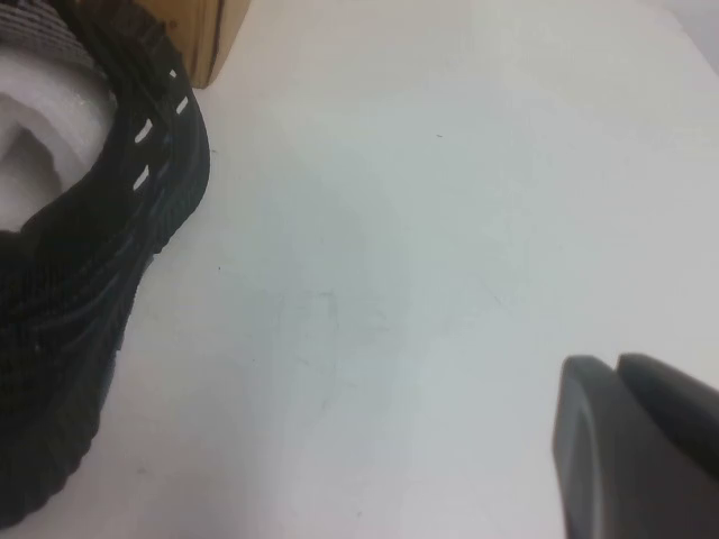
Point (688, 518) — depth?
6.9 cm
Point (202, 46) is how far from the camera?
33.4 cm
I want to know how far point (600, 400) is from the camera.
9.8 cm
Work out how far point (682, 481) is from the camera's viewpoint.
7.7 cm
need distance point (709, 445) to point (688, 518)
2.3 cm
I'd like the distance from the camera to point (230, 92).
35.1 cm
